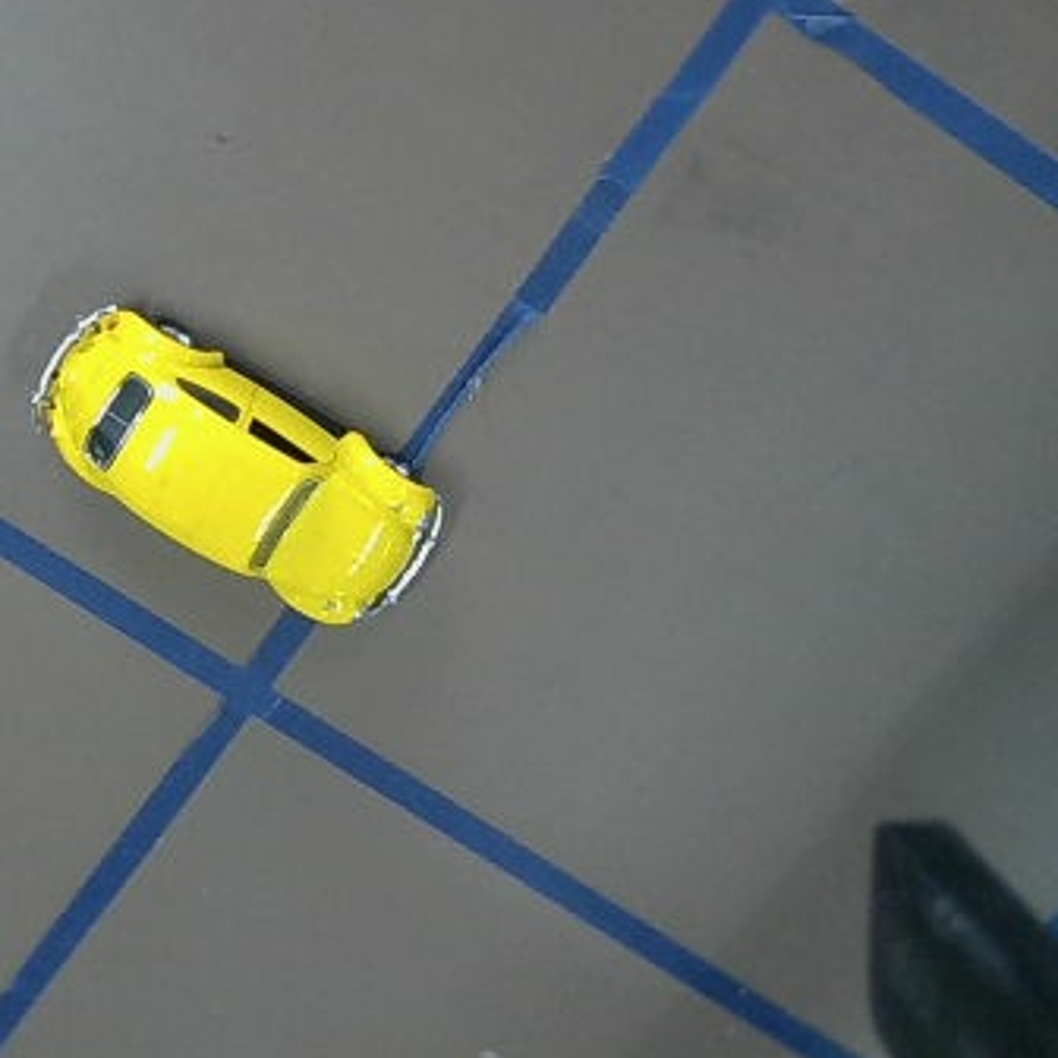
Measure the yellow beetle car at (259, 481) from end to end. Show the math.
Actual size ≈ 11.2 cm
Edge pixels: (52, 362), (415, 572)
Size in the image = √((415 - 52)² + (572 - 362)²) = 419 px
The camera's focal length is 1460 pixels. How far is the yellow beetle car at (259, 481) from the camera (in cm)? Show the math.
Depth = focal length × actual size / size in the image = 1460 × 11.2 / 419 = 39.0 cm
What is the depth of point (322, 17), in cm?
37.6
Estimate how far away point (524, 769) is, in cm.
42.4
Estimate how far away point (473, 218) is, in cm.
38.7
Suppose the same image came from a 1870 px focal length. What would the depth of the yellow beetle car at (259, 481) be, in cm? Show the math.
Depth = focal length × actual size / size in the image = 1870 × 11.2 / 419 = 50.0 cm
